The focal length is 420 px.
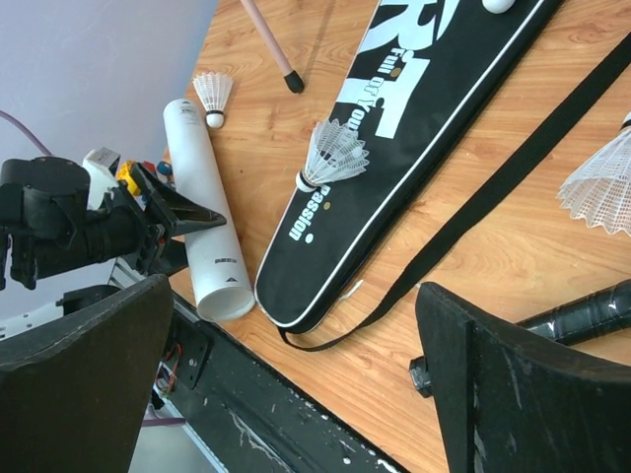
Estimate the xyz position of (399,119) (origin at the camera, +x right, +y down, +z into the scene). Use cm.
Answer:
(7.9, -11.0, 39.8)

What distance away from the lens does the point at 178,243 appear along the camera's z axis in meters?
0.547

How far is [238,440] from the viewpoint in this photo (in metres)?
0.460

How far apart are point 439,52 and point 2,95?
2.217ft

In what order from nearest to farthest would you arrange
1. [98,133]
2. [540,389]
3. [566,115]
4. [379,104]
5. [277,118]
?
1. [540,389]
2. [566,115]
3. [379,104]
4. [277,118]
5. [98,133]

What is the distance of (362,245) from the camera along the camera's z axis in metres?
0.391

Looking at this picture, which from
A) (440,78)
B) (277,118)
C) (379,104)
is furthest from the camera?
(277,118)

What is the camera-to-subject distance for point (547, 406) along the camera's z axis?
0.064 m

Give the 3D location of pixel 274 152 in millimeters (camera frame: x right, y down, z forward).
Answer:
(-54, -111, 557)

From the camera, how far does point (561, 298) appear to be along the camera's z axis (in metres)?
0.285

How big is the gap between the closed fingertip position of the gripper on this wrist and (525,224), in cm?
23.2

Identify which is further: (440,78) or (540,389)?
(440,78)

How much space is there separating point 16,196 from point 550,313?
421 millimetres

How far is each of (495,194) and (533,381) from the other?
0.950ft

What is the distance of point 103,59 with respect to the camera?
0.743m

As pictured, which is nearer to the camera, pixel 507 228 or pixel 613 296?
pixel 613 296

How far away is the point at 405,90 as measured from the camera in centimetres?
40.1

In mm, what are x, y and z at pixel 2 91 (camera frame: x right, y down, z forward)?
(-501, -233, 661)

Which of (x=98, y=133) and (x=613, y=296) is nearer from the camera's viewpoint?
(x=613, y=296)

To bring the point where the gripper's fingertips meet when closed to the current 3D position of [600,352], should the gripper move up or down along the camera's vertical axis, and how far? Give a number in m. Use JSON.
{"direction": "down", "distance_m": 0.054}

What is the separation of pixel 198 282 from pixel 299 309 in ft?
0.433

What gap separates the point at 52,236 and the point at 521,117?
1.370ft

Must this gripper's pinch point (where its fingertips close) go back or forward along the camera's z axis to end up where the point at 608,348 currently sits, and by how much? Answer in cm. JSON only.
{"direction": "forward", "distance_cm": 11.0}

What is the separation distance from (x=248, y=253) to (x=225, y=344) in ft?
0.382

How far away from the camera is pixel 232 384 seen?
496mm

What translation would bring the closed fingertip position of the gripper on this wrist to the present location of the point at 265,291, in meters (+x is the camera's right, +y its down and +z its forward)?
(-0.046, 0.043, 0.313)

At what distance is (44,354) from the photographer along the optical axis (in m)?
0.079
